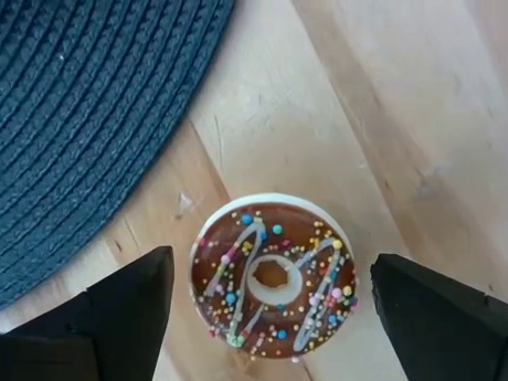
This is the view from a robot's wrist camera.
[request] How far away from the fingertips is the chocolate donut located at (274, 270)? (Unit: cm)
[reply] Distance is 0.4 centimetres.
